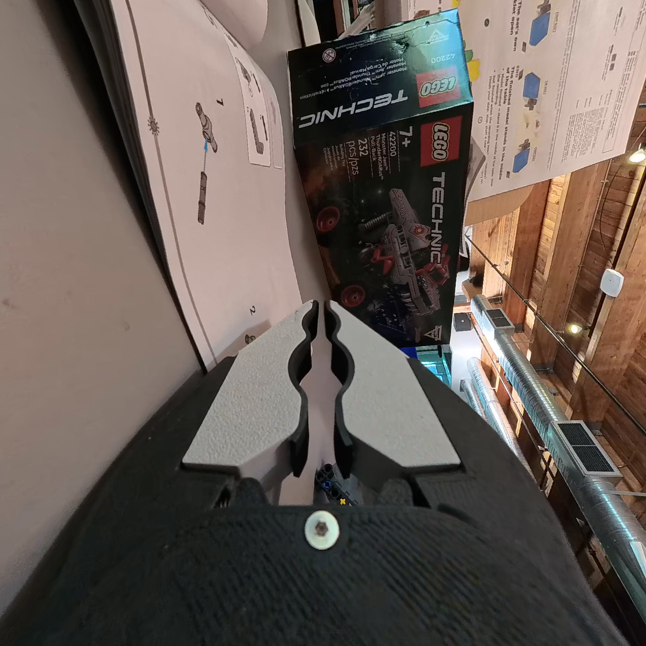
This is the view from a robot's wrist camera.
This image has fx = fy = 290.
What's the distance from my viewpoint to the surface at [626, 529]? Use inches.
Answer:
102.8 in
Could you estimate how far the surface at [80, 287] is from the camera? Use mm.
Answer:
63 mm
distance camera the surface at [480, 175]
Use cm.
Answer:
39.2 cm
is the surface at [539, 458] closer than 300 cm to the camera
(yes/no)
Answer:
No
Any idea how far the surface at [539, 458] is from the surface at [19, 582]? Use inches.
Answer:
247.9 in
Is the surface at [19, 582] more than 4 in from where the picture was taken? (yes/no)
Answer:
No
